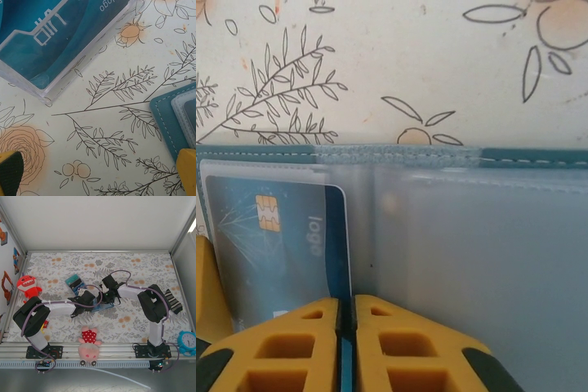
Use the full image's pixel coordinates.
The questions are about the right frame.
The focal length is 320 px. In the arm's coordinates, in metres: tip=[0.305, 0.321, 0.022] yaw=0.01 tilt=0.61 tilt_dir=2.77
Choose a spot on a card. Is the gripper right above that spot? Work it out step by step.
Card: at (286, 245)
Where the gripper would land: (358, 302)
Gap right in the image ≈ -0.021 m
Gap up in the image ≈ 0.016 m
Image right, in the arm's axes = (cos(yaw), sin(yaw)) = (cos(0.01), sin(0.01)) = (1.000, 0.010)
Image up, in the arm's axes = (-sin(yaw), cos(yaw)) = (-0.010, 1.000)
Move = gap right × image right + gap up × image up = -0.021 × (1.000, 0.010) + 0.016 × (-0.010, 1.000) = (-0.021, 0.016) m
Goal = tip + move = (0.305, 0.321) + (-0.021, 0.016) = (0.284, 0.337) m
Length of the move = √((-0.021)² + 0.016²) = 0.026 m
Lined up (within 0.02 m)? 0.026 ≥ 0.02, so no
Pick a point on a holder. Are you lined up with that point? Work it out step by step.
Holder: at (474, 261)
Where the gripper would land: (358, 302)
Gap right in the image ≈ 0.032 m
Gap up in the image ≈ 0.022 m
Image right, in the arm's axes = (cos(yaw), sin(yaw)) = (cos(0.01), sin(0.01)) = (1.000, 0.010)
Image up, in the arm's axes = (-sin(yaw), cos(yaw)) = (-0.010, 1.000)
Move = gap right × image right + gap up × image up = 0.032 × (1.000, 0.010) + 0.022 × (-0.010, 1.000) = (0.032, 0.022) m
Goal = tip + move = (0.305, 0.321) + (0.032, 0.022) = (0.337, 0.343) m
Length of the move = √(0.032² + 0.022²) = 0.039 m
Lined up (within 0.02 m)? 0.039 ≥ 0.02, so no
